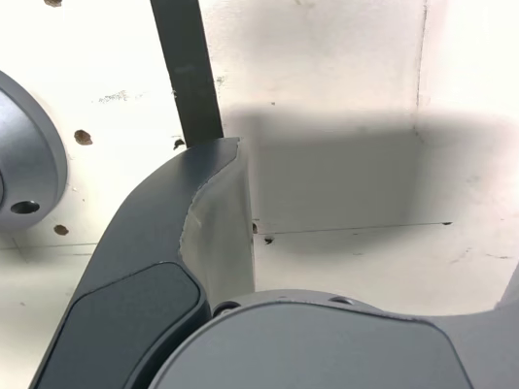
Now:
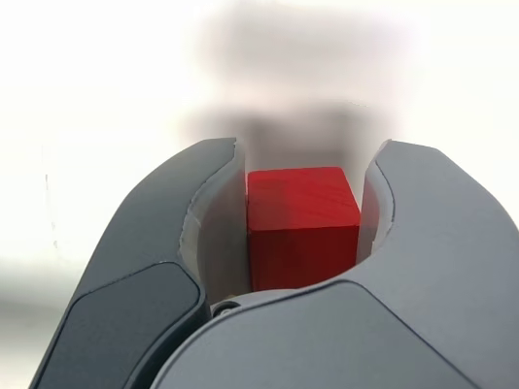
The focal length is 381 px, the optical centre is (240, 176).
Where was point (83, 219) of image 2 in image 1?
[463, 78]
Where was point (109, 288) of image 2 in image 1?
on the gripper
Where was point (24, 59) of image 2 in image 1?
out of view
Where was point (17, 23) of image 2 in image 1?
out of view
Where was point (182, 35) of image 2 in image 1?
out of view
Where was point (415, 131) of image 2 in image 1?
out of view
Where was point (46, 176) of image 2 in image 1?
[426, 18]
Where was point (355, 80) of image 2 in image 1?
out of view
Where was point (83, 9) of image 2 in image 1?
out of view
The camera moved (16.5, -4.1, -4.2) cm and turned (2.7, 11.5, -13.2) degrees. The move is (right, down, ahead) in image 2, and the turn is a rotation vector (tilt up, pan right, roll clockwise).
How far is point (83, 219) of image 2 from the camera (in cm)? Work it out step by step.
Same point in image 1: (463, 78)
Lens distortion: small
Corrected for the turn = (463, 78) rotated by (-2.7, -11.5, 13.2) degrees = (382, 145)
Disparity in x = 382 - 83 = 299 px
Pixels from centre = 382 - 240 = 142 px
Depth = (focal length * move right - pixels from centre * move ahead) / disparity = (381 * 16.5 - 142 * (-4.2)) / 299 = (6286.5 - (-596.4)) / 299 = 6882.9 / 299 = 23.0 cm
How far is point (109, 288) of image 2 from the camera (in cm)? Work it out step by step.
Same point in image 1: it moves with the camera, so can't triangulate
Estimated depth: about 7.2 cm
